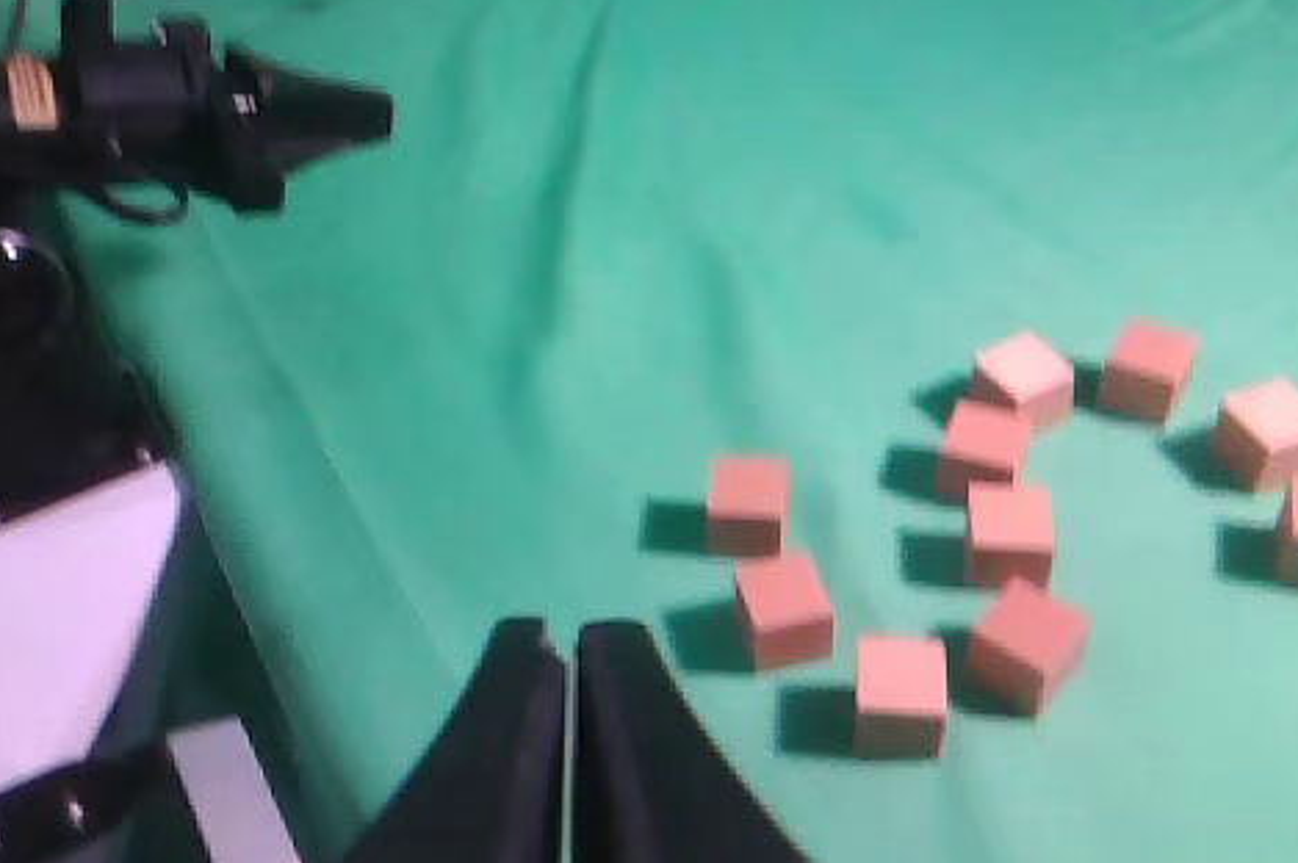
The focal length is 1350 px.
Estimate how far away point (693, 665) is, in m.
0.506
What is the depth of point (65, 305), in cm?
56.8
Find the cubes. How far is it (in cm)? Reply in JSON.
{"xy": [1011, 529], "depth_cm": 50.5}
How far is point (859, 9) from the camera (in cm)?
88.4
